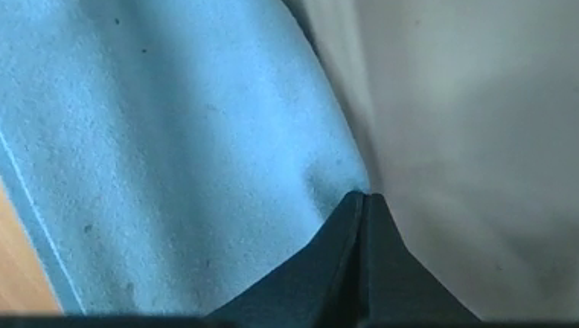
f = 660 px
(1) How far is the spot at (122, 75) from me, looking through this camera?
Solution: About 126 mm.
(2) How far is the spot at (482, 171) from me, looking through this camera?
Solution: About 146 mm.
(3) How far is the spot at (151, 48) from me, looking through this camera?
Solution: About 129 mm.
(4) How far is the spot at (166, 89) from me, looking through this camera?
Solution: About 132 mm.
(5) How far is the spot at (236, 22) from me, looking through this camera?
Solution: About 132 mm.
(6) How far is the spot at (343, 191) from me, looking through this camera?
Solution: About 146 mm.
